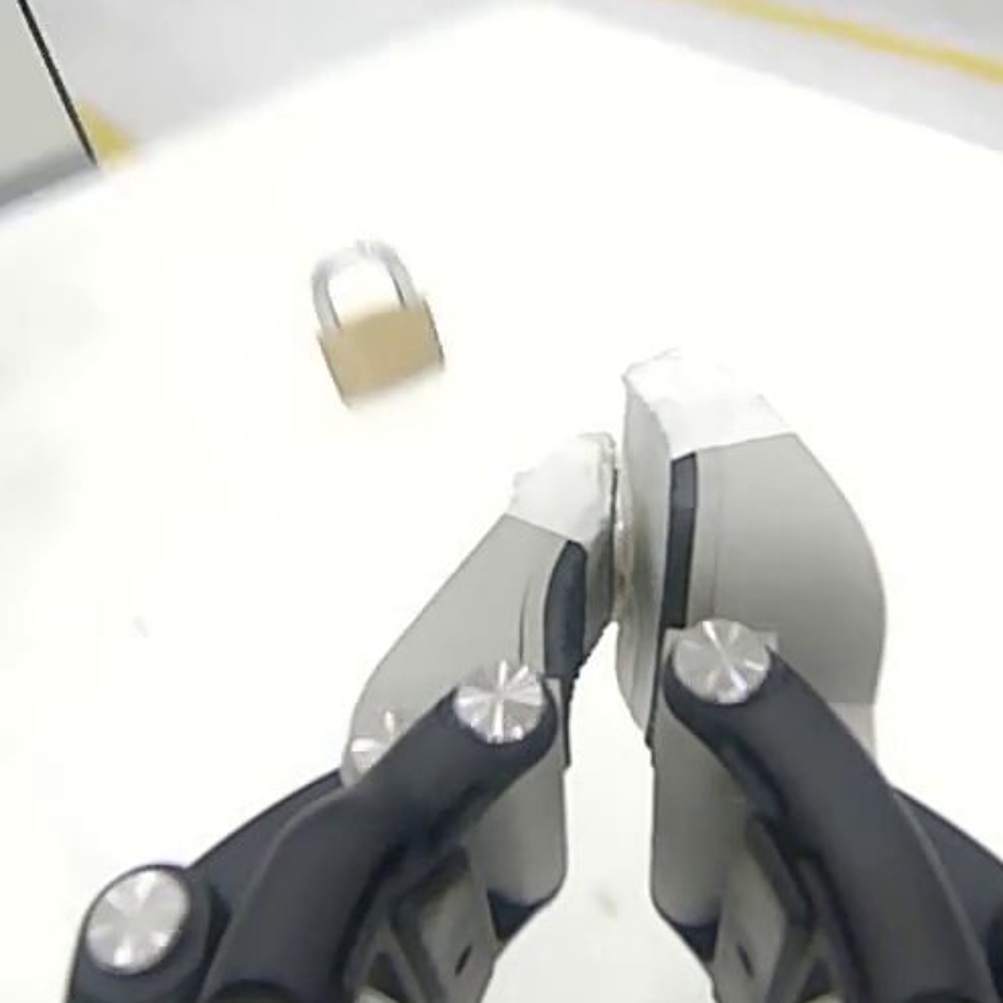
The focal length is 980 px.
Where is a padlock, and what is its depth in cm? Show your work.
Pixel: (376, 352)
Endpoints: (320, 338), (419, 297)
Size in the image = √((419 − 320)² + (338 − 297)²) = 107 px
Actual size ≈ 4.1 cm
Distance = focal length × actual size ÷ size in the image = 980 × 4.1 ÷ 107 = 37.6 cm
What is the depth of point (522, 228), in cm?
44.8
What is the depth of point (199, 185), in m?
0.512
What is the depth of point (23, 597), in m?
0.317
